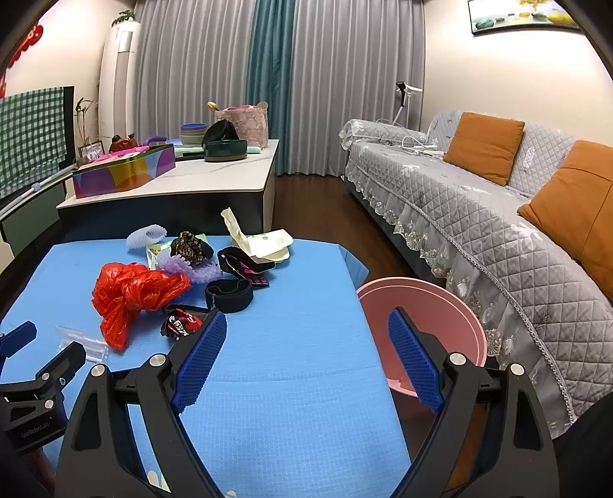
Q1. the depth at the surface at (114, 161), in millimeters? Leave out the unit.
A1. 356

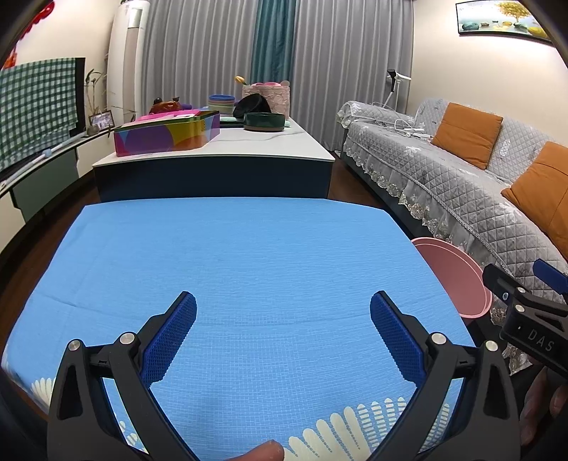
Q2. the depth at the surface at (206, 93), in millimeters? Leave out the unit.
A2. 1751

